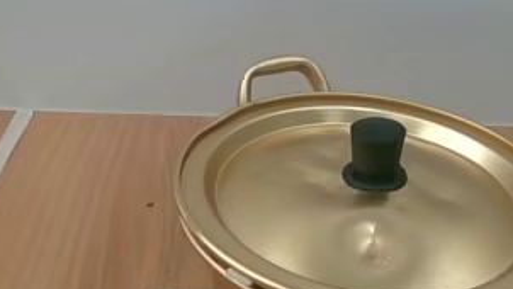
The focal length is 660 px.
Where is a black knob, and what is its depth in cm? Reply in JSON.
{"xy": [376, 155], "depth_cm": 27.5}
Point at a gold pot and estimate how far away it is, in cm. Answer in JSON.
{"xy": [381, 264], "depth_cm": 24.7}
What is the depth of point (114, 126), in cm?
48.2
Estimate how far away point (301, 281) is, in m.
0.233
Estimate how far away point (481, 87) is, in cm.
49.2
